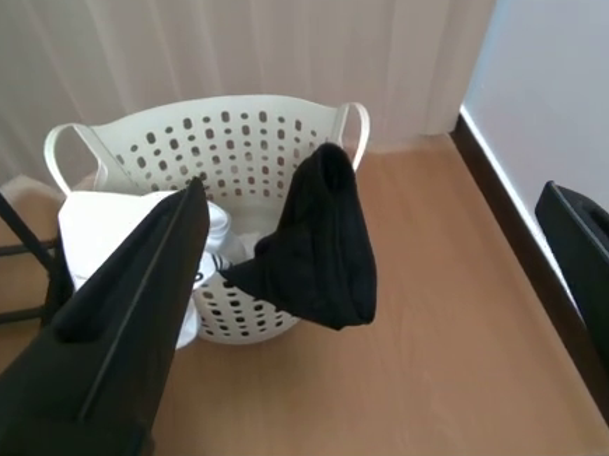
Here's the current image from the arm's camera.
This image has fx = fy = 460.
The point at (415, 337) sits 851 millimeters from the camera.
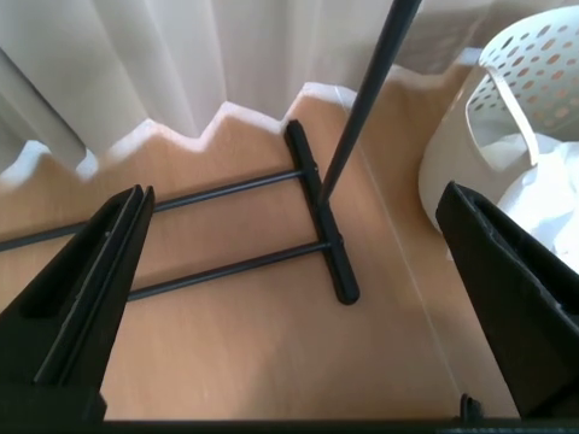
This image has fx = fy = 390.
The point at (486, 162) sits 555 millimeters from the camera.
